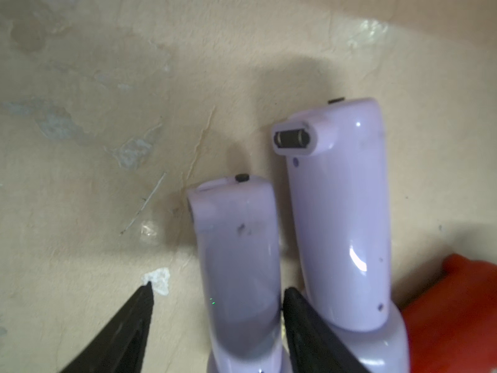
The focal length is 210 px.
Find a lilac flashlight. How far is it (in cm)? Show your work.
Location: (236, 232)
Edge pixels: (202, 281), (280, 271)
Size in pixels = sqrt((280 - 202)^2 + (281 - 271)^2) = 79 px
True size ≈ 3.1 cm
Depth = focal length * true size / size in pixels = 210 * 3.1 / 79 = 8.2 cm
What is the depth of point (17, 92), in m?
0.093
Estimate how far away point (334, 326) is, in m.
0.090
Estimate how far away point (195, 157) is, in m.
0.103
